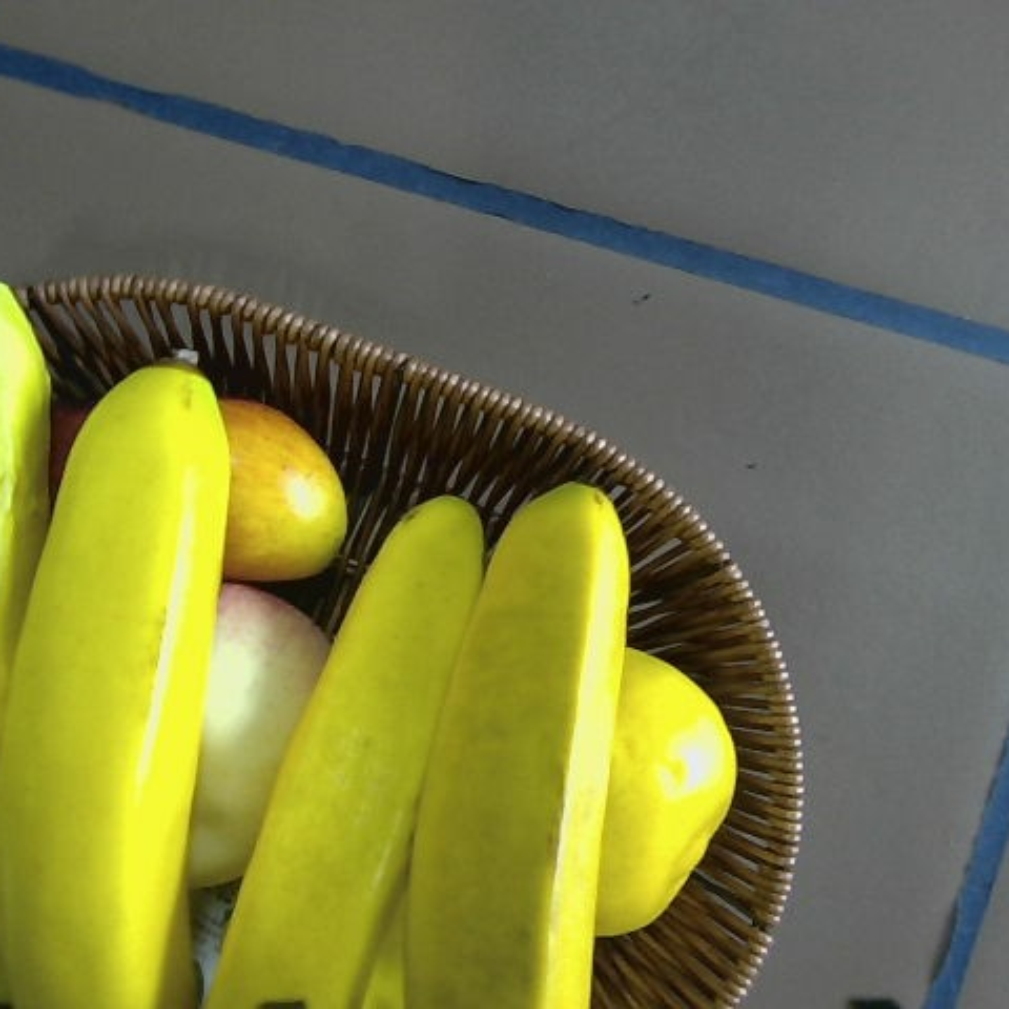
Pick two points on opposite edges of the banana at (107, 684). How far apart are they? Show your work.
Actual size ≈ 4.0 cm
Edges: (13, 679), (202, 691)
Apparent size = √((202 − 13)² + (691 − 679)²) = 189 px
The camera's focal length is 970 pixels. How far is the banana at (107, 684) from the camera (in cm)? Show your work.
Depth = focal length × actual size ÷ apparent size = 970 × 4.0 ÷ 189 = 20.5 cm
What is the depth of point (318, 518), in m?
0.273
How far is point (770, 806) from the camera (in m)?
0.277
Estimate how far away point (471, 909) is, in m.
0.209
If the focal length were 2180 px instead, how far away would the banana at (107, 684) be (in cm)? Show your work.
Depth = focal length × actual size ÷ apparent size = 2180 × 4.0 ÷ 189 = 46.1 cm
